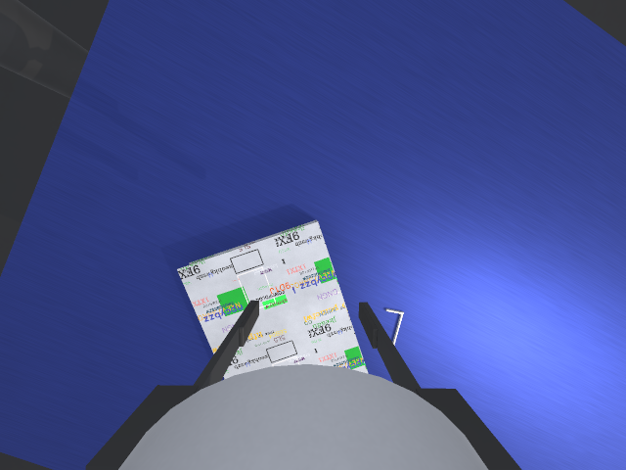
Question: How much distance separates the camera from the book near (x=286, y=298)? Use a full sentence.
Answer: The distance between the lens and the book near (x=286, y=298) is 26.0 centimeters.

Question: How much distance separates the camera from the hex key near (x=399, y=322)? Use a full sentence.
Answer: The distance between the lens and the hex key near (x=399, y=322) is 30.0 centimeters.

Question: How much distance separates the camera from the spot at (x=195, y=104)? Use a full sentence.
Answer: The distance between the lens and the spot at (x=195, y=104) is 25.5 centimeters.

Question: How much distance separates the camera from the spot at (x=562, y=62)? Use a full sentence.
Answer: The distance between the lens and the spot at (x=562, y=62) is 27.2 centimeters.

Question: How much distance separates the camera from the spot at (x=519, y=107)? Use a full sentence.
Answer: The distance between the lens and the spot at (x=519, y=107) is 27.6 centimeters.

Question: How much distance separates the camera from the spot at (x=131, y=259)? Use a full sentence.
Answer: The distance between the lens and the spot at (x=131, y=259) is 27.2 centimeters.

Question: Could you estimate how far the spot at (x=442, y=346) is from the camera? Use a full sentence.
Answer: From the lens, the spot at (x=442, y=346) is about 31.1 centimeters away.

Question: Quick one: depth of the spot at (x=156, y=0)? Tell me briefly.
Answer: The camera depth at the spot at (x=156, y=0) is 24.0 centimeters.

